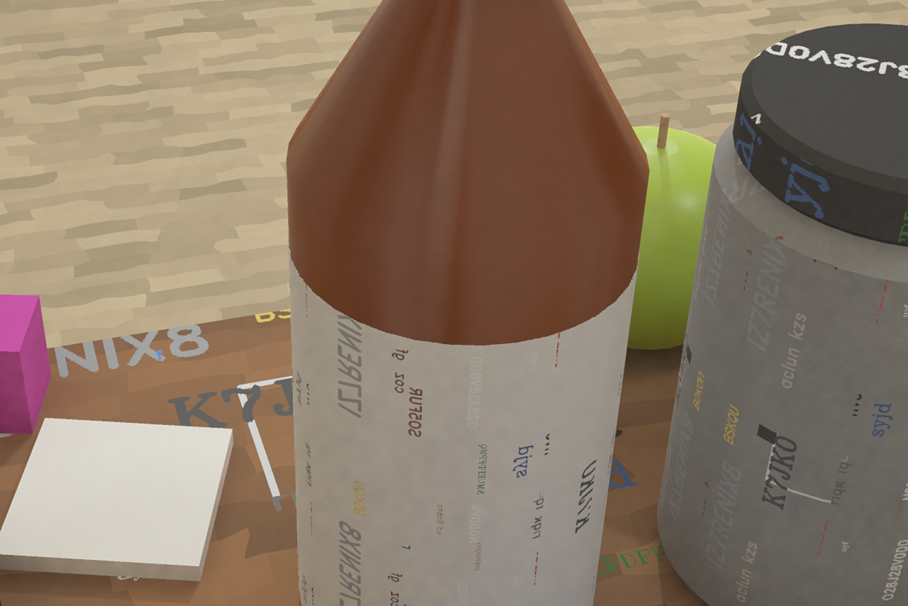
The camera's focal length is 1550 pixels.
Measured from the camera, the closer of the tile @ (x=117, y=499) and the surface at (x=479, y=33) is the surface at (x=479, y=33).
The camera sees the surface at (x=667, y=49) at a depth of 243 cm.
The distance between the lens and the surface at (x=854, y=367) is 32 cm.
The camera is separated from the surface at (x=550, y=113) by 27 cm.
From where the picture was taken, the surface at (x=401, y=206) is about 27 cm away.
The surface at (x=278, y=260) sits 193 cm from the camera.
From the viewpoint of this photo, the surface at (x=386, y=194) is 27 cm away.
